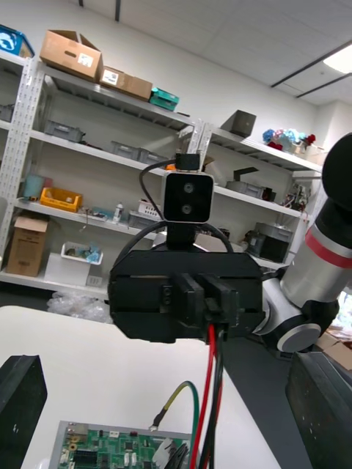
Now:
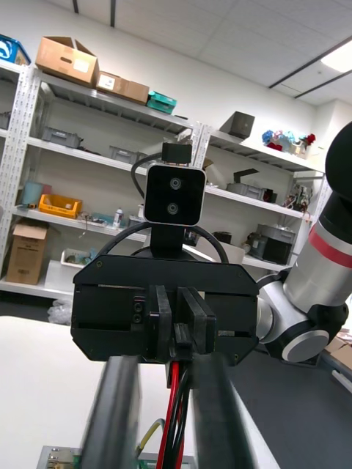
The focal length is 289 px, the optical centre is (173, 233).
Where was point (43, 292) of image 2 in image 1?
[43, 284]
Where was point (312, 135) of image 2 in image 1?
[312, 136]
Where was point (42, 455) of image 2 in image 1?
[59, 428]
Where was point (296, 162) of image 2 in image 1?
[296, 161]
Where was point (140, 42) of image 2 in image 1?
[144, 38]
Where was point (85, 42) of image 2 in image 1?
[89, 36]
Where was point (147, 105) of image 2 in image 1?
[149, 101]
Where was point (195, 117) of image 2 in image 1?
[197, 114]
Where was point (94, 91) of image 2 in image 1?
[97, 86]
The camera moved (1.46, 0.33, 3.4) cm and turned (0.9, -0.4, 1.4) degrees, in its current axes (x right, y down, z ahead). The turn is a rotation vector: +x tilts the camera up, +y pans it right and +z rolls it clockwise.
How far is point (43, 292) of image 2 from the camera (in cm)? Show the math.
Match in image 1: (43, 284)
Lens distortion: small
Without the rotation = (43, 284) rotated by (-0.9, 0.4, -1.4) degrees = (46, 292)
Parallax in x = 46 - 43 = 3 px, too small to triangulate
Estimated depth ≈ 253.8 cm
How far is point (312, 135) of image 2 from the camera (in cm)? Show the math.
Match in image 1: (312, 136)
Lens distortion: small
Without the rotation = (312, 136) rotated by (-0.9, 0.4, -1.4) degrees = (311, 137)
Parallax in y = 137 - 135 = 2 px, too small to triangulate
Estimated depth ≈ 297.9 cm
